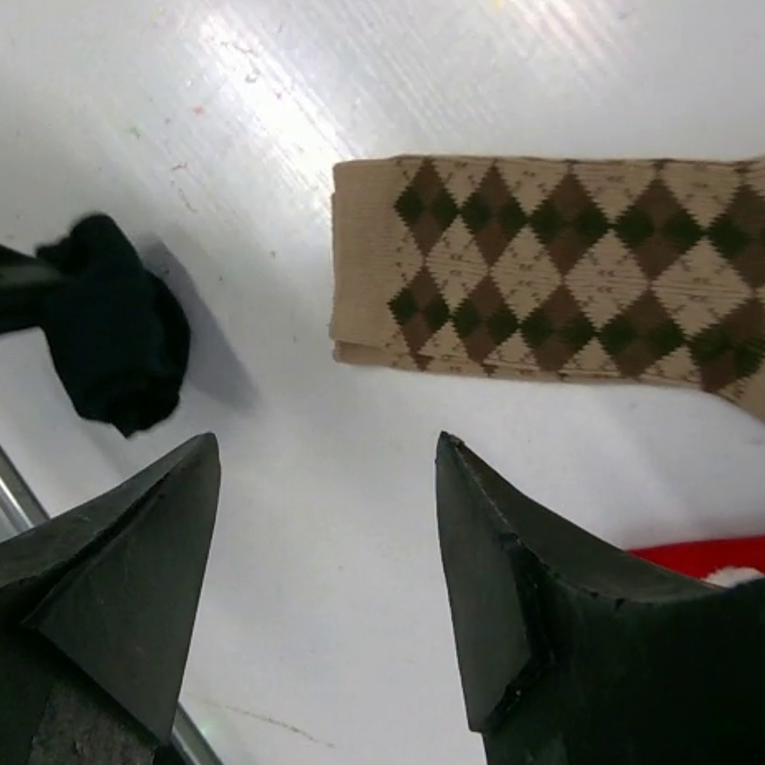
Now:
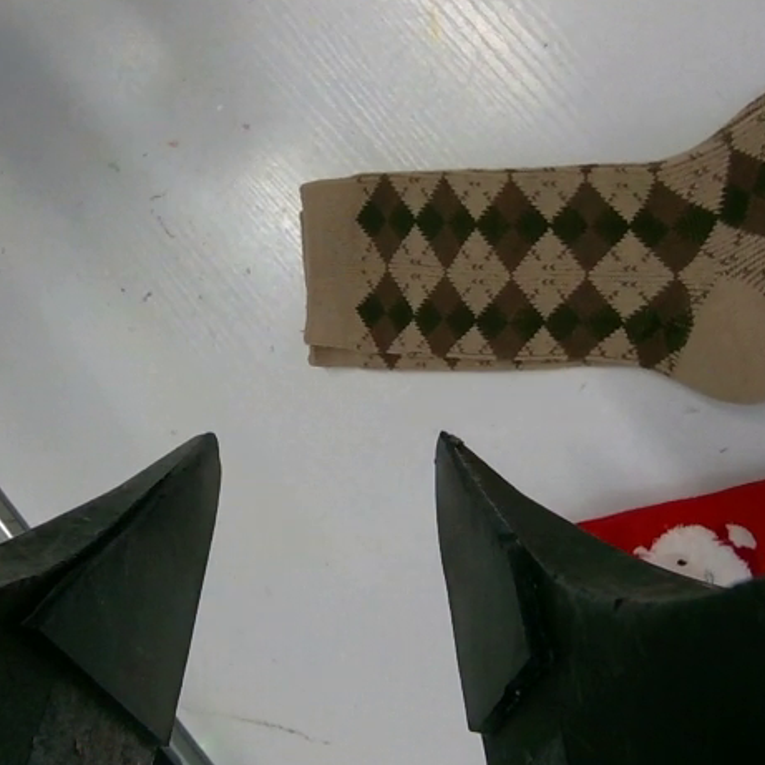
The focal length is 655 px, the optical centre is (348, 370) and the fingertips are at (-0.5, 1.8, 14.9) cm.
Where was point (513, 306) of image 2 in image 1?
[563, 313]
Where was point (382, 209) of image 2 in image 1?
[423, 197]
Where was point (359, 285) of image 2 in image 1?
[392, 279]
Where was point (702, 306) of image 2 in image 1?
out of view
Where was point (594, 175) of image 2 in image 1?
[669, 171]
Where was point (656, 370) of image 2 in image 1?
[719, 396]
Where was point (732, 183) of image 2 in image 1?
out of view
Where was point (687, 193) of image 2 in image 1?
out of view
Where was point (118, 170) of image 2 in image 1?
[138, 135]
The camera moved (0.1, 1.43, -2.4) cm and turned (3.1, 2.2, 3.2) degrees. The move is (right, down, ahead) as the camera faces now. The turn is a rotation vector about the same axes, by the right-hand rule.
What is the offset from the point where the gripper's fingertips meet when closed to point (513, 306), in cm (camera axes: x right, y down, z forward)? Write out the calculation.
Same point in image 1: (563, 313)
Lens distortion: small
Without the rotation = (563, 313) rotated by (-3.1, -2.2, -3.2) degrees = (532, 338)
Parallax in y = 338 - 306 = 32 px
Pixels from centre = 338 - 370 = -32 px
Depth = (focal length × move down - pixels from centre × move ahead) / parallax = (655 × 1.43 - (-32) × (-2.4)) / 32 = (936.65 - 76.8) / 32 = 859.85 / 32 = 26.9 cm
Right of the camera = (x - centre x) × depth / focal length = (513 - 348) × 26.9 / 655 = 6.8 cm
Down from the camera = (y - centre y) × depth / focal length = (306 - 370) × 26.9 / 655 = -2.6 cm
Offset = (right, down, depth) - fingertips = (6.8, -2.6, 26.9) - (-0.5, 1.8, 14.9) = (7.3, -4.4, 12.0) cm
Between the fingers? no
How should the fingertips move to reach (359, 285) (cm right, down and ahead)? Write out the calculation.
Same point in image 1: (392, 279)
Lens distortion: small
Without the rotation = (392, 279) rotated by (-3.1, -2.2, -3.2) degrees = (362, 313)
Parallax in y = 313 - 285 = 28 px
Pixels from centre = 313 - 370 = -57 px
Depth = (focal length × move down - pixels from centre × move ahead) / parallax = (655 × 1.43 - (-57) × (-2.4)) / 28 = (936.65 - 136.8) / 28 = 799.85 / 28 = 28.6 cm
Right of the camera = (x - centre x) × depth / focal length = (359 - 348) × 28.6 / 655 = 0.5 cm
Down from the camera = (y - centre y) × depth / focal length = (285 - 370) × 28.6 / 655 = -3.7 cm
Offset = (right, down, depth) - fingertips = (0.5, -3.7, 28.6) - (-0.5, 1.8, 14.9) = (1.0, -5.5, 13.7) cm
Between the fingers? no
